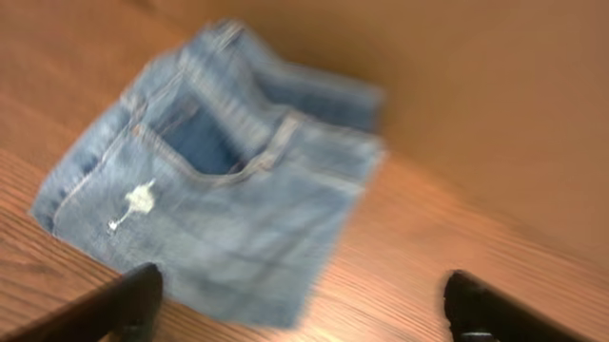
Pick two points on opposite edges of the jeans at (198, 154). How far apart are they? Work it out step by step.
Actual size ~ 19.1 cm
Edges: (109, 109), (340, 227)
Size in pixels = sqrt((340 - 109)**2 + (227 - 109)**2) = 259 px
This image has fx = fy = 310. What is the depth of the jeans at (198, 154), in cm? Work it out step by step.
Depth = focal length * actual size / size in pixels = 310 * 19.1 / 259 = 22.9 cm
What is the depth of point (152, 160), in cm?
22.9
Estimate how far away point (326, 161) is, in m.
0.246
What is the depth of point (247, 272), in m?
0.223
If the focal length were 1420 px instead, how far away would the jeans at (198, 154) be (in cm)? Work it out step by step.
Depth = focal length * actual size / size in pixels = 1420 * 19.1 / 259 = 104.7 cm
